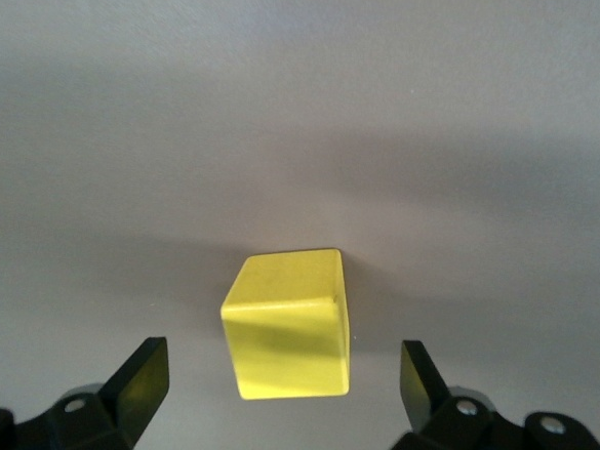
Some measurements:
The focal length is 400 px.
Query: From fingertips to the yellow block, what's the distance in inches? Tell me briefly.
Result: 0.7 in from the fingertips.
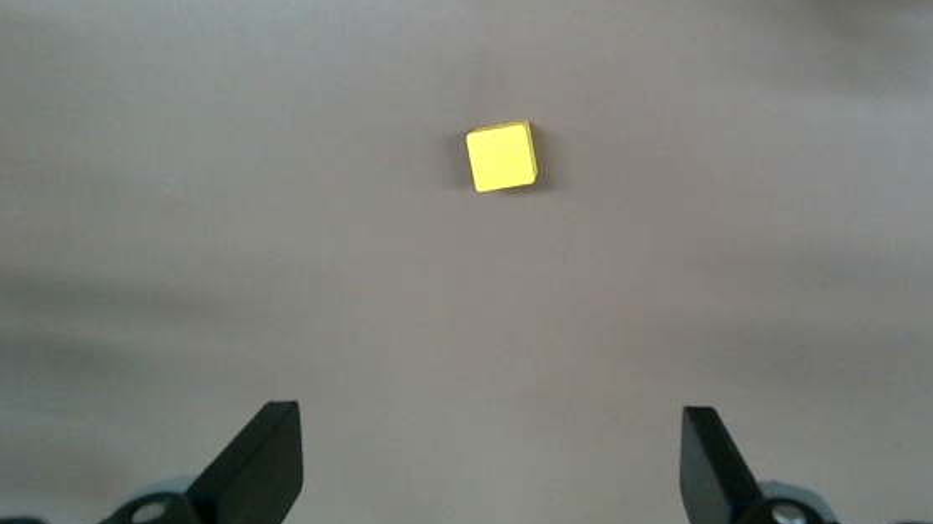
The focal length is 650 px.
Query: From fingertips to the yellow block, what's the distance in inches? Tell me briefly.
Result: 14.8 in from the fingertips.
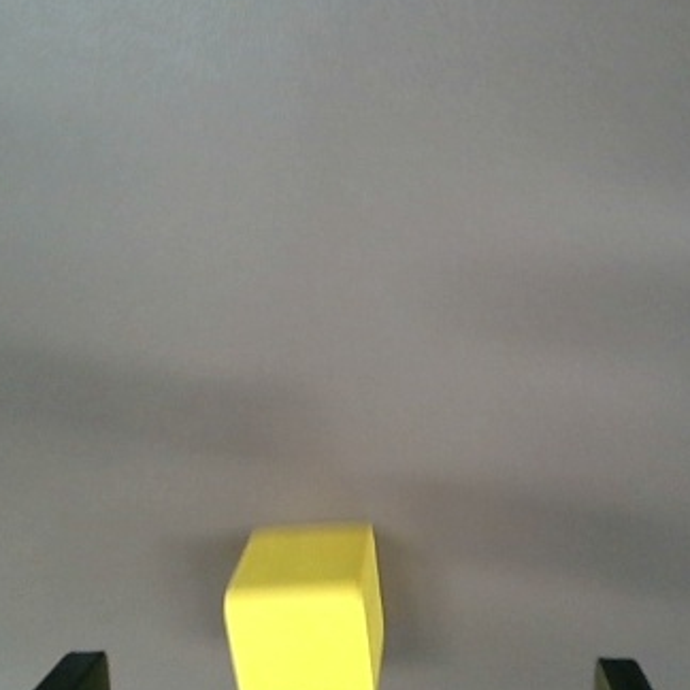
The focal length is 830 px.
Query: From fingertips to the block, what's the distance in inches? Tell me briefly.
Result: 4.9 in from the fingertips.
